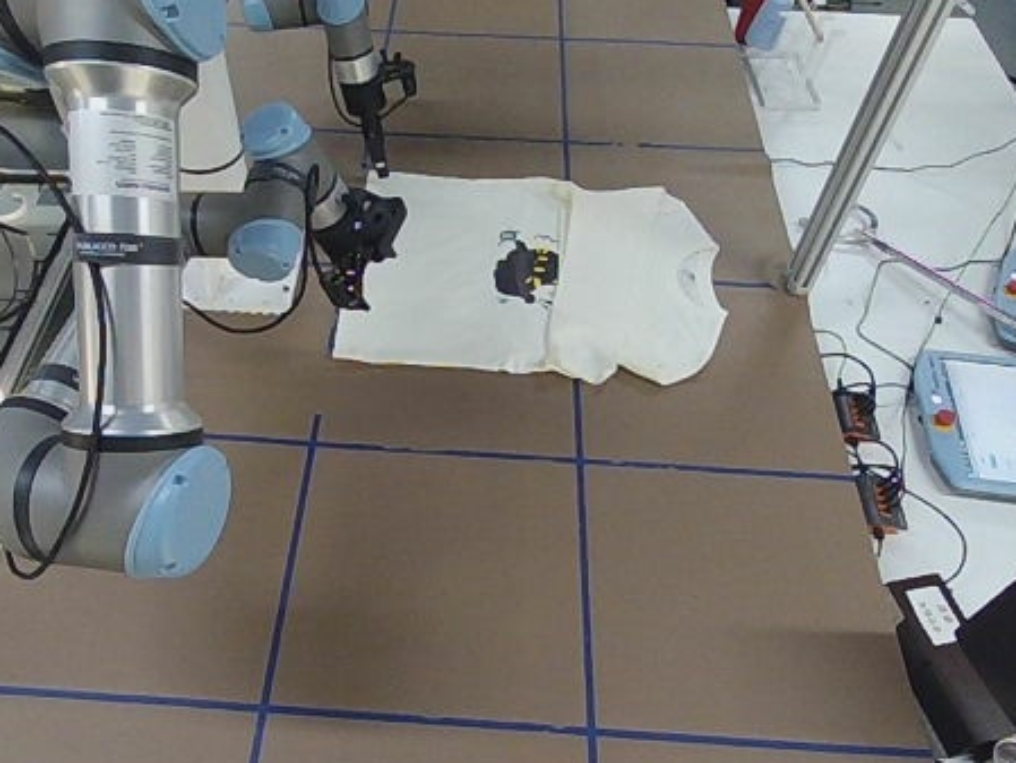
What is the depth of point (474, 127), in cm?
172.4
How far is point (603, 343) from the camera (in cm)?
134.6
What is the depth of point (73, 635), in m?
1.076
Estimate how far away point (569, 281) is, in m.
1.450
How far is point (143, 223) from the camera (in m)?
0.653
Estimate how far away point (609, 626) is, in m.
1.086
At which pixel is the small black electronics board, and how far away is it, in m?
(856, 406), 1.377 m
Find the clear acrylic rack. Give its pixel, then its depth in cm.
(786, 75), 201.1 cm
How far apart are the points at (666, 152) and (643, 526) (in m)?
0.899
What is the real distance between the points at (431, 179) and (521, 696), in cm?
104.0
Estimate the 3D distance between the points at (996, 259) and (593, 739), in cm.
133.7
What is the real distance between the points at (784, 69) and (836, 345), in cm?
90.9
